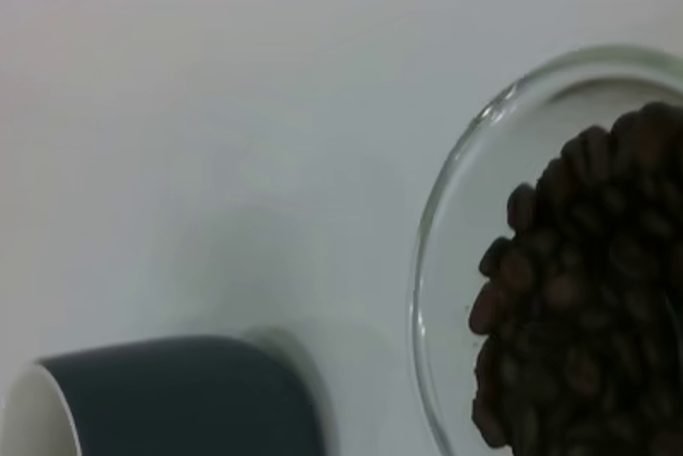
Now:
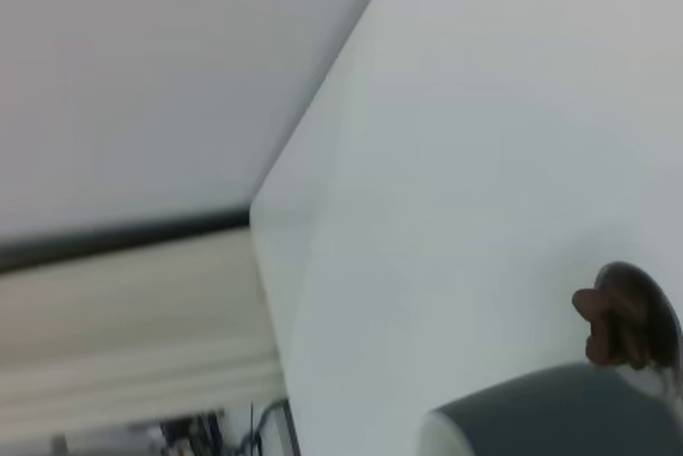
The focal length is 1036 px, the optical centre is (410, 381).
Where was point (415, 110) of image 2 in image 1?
[76, 18]
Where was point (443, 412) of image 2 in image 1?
[47, 366]
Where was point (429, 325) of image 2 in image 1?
[51, 267]
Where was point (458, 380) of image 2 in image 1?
[75, 335]
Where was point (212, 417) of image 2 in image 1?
out of view
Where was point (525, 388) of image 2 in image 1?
[153, 356]
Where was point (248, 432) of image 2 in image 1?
out of view
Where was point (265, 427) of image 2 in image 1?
out of view
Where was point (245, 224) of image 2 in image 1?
out of view
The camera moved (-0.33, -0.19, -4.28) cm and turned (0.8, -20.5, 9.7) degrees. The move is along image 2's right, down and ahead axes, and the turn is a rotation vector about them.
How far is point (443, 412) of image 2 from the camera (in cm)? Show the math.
Match in image 1: (47, 366)
Lens distortion: small
With the camera's turn undone = (47, 366) rotated by (-0.8, 20.5, -9.7) degrees = (434, 408)
Shift in x = 434 − 443 = -9 px, too small to triangulate
Depth by eye ≈ 38.0 cm
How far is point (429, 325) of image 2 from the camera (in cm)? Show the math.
Match in image 1: (51, 267)
Lens distortion: small
With the camera's turn undone = (51, 267) rotated by (-0.8, 20.5, -9.7) degrees = (422, 316)
Shift in y = 316 − 325 = -9 px, too small to triangulate
Depth by eye ≈ 61.1 cm
